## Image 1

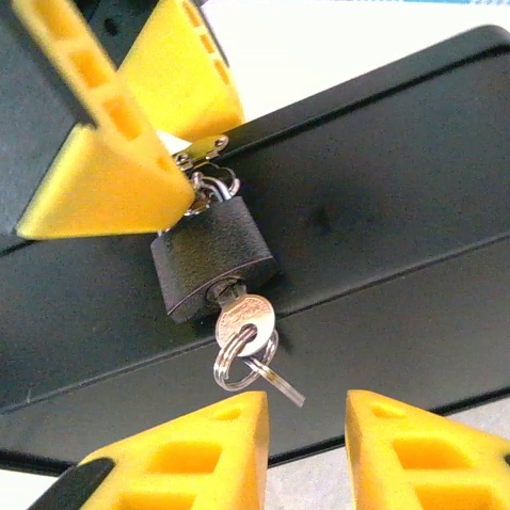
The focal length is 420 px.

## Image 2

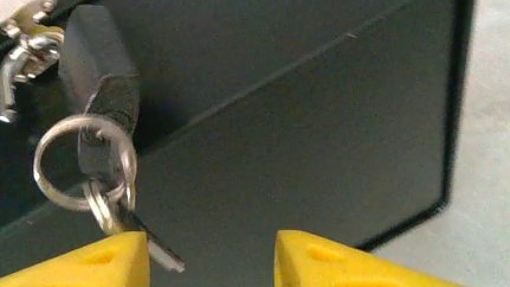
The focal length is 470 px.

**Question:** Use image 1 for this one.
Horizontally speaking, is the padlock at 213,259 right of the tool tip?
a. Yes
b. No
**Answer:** b.

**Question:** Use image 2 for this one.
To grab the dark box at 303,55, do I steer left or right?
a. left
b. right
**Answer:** b.

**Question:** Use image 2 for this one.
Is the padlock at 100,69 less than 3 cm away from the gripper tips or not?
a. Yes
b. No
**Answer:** b.

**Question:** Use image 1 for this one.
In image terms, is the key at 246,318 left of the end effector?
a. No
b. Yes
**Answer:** b.

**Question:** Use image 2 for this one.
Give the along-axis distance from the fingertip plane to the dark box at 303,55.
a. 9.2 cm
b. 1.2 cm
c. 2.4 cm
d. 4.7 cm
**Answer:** d.

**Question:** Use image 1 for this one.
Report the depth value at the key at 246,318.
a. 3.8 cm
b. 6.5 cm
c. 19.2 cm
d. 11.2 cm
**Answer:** d.

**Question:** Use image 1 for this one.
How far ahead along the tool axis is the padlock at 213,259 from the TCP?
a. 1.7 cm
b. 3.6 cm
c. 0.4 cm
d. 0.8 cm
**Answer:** b.

